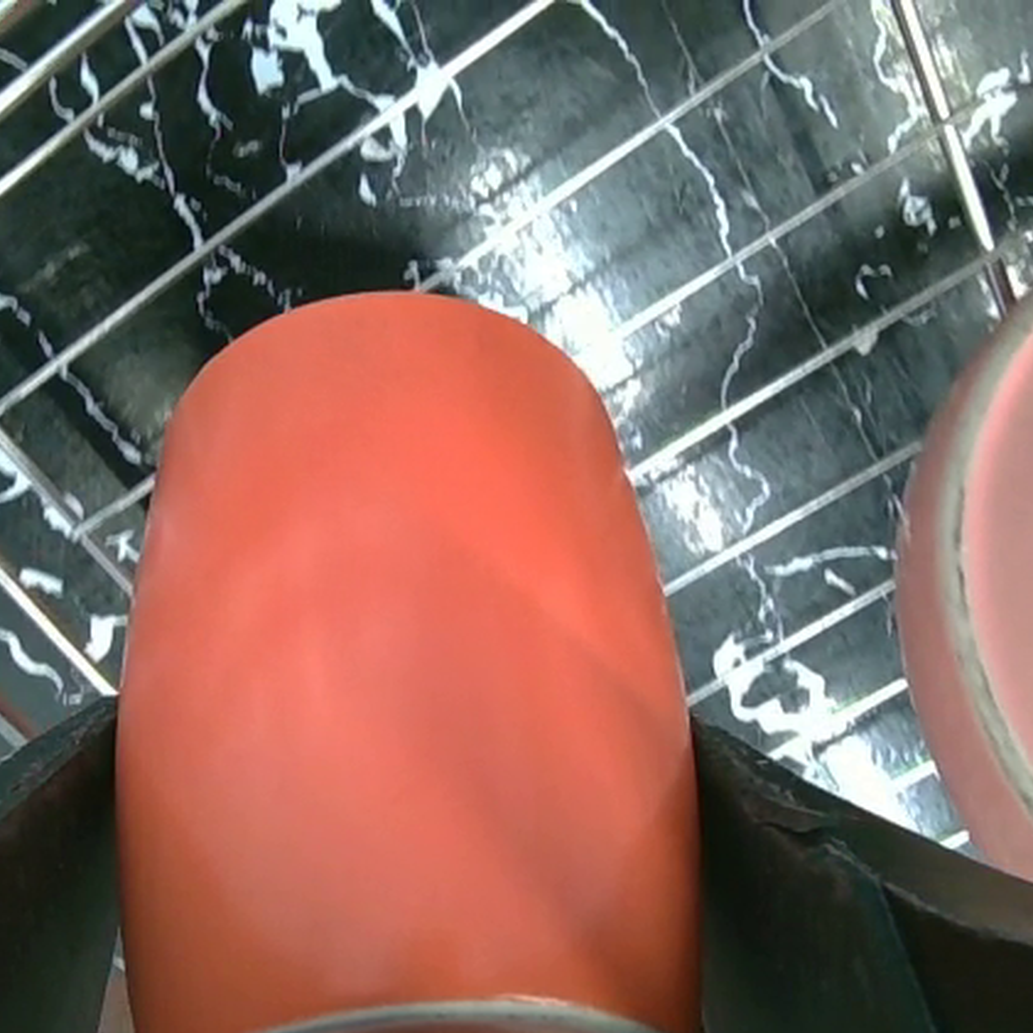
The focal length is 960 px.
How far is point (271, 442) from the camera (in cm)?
12.5
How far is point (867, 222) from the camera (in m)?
0.217
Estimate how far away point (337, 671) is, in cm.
9.8
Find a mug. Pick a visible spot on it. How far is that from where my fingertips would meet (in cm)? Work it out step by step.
Where the fingertips would meet: pixel (410, 722), depth ≈ 14.9 cm
Mug: pixel (408, 737), depth ≈ 9.4 cm
Ahead = object depth - fingertip depth = 9.4 - 14.9 = -5.5 cm
Right of the fingertips ≈ 0.0 cm
Down from the fingertips ≈ -0.6 cm
Straight-line distance = sqrt(ahead^2 + right^2 + down^2) = sqrt((-5.5)^2 + 0.0^2 + (-0.6)^2) = 5.5 cm
